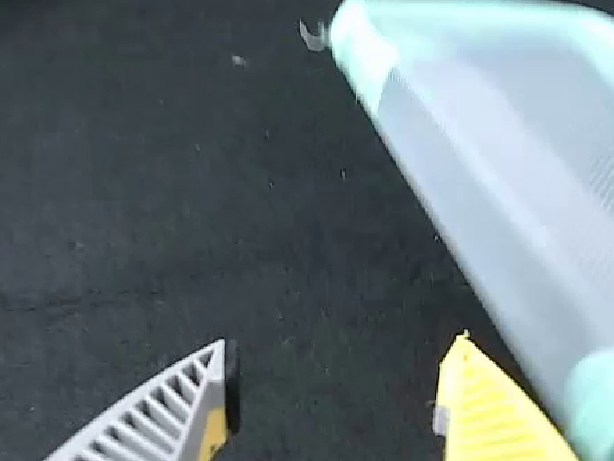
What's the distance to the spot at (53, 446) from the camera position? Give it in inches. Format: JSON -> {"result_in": 9}
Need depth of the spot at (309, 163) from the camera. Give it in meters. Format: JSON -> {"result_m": 0.28}
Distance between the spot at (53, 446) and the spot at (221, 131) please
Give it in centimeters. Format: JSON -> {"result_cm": 15}
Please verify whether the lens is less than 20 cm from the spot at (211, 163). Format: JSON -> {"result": false}
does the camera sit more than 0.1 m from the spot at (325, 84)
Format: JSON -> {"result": true}
